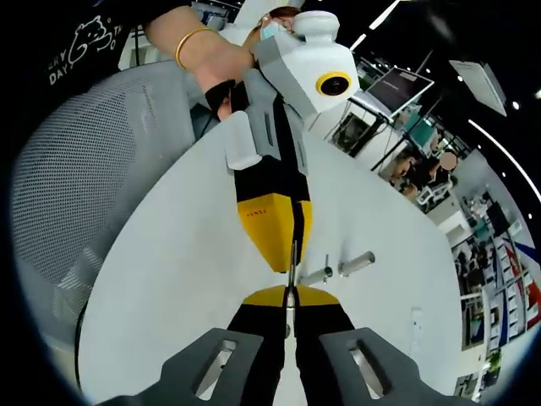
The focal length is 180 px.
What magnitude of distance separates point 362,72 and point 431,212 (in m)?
3.402

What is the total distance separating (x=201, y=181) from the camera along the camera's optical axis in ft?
0.848

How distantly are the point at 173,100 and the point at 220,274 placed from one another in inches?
11.10

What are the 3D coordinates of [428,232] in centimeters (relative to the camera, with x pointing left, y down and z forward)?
(-59.6, 10.4, 54.5)

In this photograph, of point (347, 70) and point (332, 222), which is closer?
point (347, 70)

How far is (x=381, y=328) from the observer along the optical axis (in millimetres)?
232

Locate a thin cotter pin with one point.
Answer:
[293, 266]

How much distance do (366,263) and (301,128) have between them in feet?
0.656

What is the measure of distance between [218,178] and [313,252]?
19.1 cm

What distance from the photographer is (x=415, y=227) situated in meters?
0.501

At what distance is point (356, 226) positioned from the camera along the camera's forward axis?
353 mm

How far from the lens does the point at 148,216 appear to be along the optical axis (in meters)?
0.190

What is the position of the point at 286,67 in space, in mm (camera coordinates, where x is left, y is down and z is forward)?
(-3, -89, 90)

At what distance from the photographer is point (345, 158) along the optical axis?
51.5 cm

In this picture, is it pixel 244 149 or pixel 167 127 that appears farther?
pixel 167 127

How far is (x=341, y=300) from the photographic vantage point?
0.789 ft

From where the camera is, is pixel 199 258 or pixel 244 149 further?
pixel 199 258

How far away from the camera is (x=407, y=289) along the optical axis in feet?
1.033
